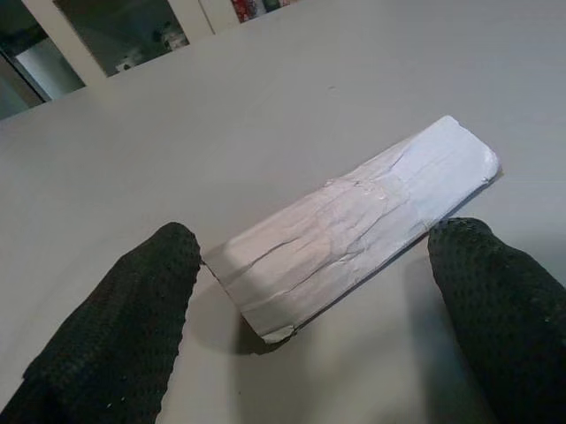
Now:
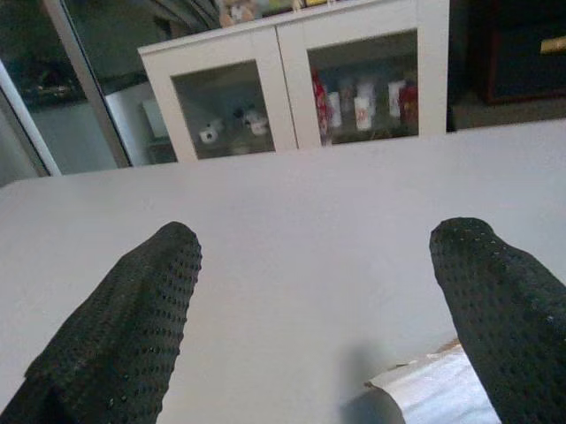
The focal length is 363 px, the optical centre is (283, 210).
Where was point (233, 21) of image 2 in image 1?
out of view
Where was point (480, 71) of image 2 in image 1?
out of view
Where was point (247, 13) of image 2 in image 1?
out of view
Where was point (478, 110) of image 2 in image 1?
out of view
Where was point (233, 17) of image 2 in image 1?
out of view
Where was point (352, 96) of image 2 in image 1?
out of view
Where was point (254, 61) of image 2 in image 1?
out of view
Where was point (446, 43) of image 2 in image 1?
out of view
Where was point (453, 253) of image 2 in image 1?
on the gripper
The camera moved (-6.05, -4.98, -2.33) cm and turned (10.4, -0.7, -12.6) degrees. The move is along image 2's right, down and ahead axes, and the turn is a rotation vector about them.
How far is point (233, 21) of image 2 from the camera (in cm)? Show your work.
In image 1: out of view, so can't triangulate
Estimated depth ≈ 104.9 cm
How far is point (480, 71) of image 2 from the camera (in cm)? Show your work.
In image 1: out of view, so can't triangulate
Estimated depth ≈ 86.4 cm
